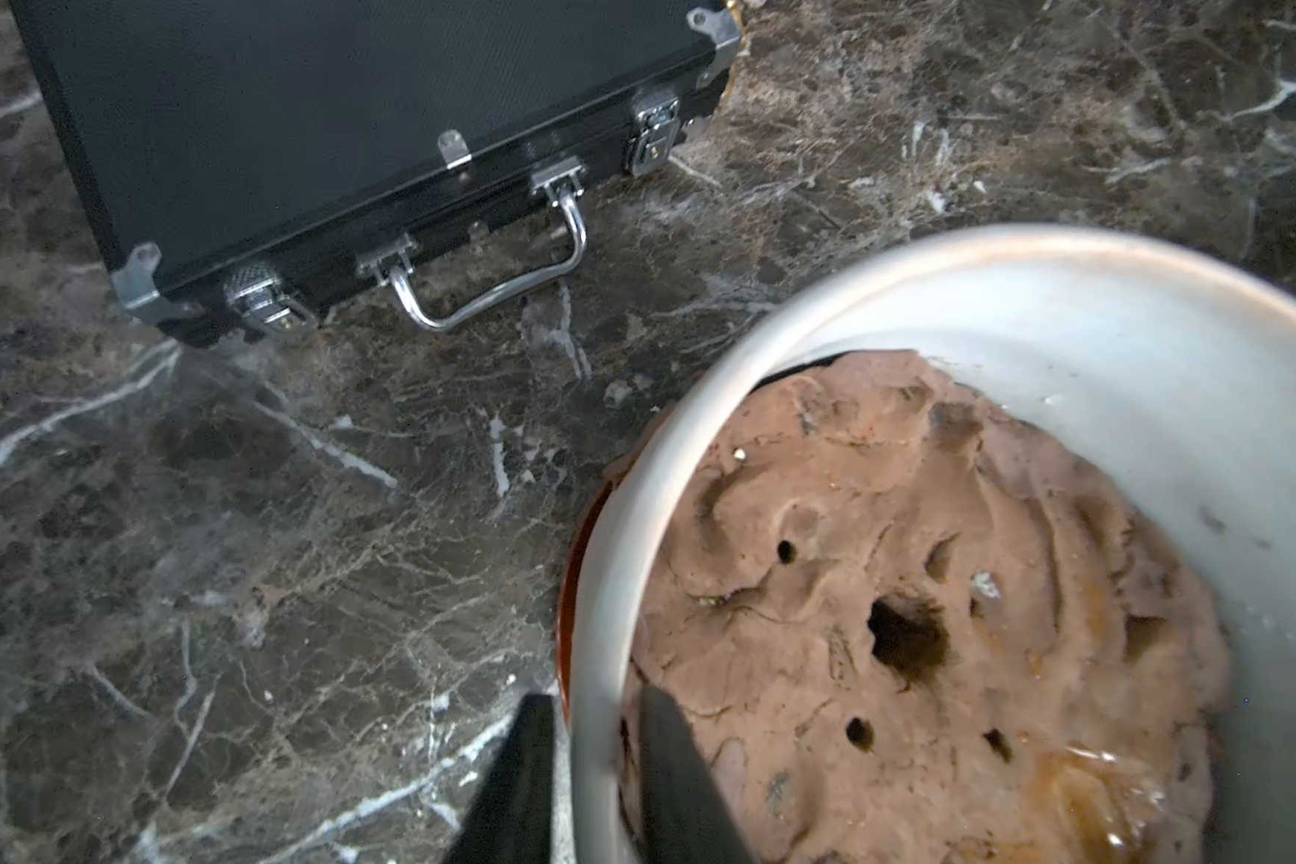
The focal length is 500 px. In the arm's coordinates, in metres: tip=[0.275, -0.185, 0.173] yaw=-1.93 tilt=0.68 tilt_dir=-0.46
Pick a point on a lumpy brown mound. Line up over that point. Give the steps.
Lumpy brown mound: pixel (976, 579)
Going straight down, the gripper lands at: (596, 714)
Error right in the picture ≈ 0.106 m
Error up in the picture ≈ 0.019 m
Picture right, in the arm's axes = (cos(yaw), sin(yaw)) = (cos(-1.93), sin(-1.93)) = (-0.352, -0.936)
Picture up, in the arm's axes = (-sin(yaw), cos(yaw)) = (0.936, -0.352)
Move = error right × picture right + error up × picture up = 0.106 × (-0.352, -0.936) + 0.019 × (0.936, -0.352) = (-0.020, -0.106) m
New position = tip + move = (0.275, -0.185) + (-0.020, -0.106) = (0.255, -0.291) m
Distance to move = √((-0.020)² + (-0.106)²) = 0.108 m
Lined up to begin with (within 0.02 m)? 0.108 ≥ 0.02, so no
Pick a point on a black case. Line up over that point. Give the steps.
Black case: pixel (269, 131)
Going straight down, the gripper lands at: (596, 714)
Error right in the picture ≈ -0.134 m
Error up in the picture ≈ 0.193 m
Picture right, in the arm's axes = (cos(yaw), sin(yaw)) = (cos(-1.93), sin(-1.93)) = (-0.352, -0.936)
Picture up, in the arm's axes = (-sin(yaw), cos(yaw)) = (0.936, -0.352)
Move = error right × picture right + error up × picture up = -0.134 × (-0.352, -0.936) + 0.193 × (0.936, -0.352) = (0.228, 0.057) m
New position = tip + move = (0.275, -0.185) + (0.228, 0.057) = (0.503, -0.128) m
Distance to move = √(0.228² + 0.057²) = 0.235 m
Lined up to begin with (within 0.02 m)? 0.235 ≥ 0.02, so no
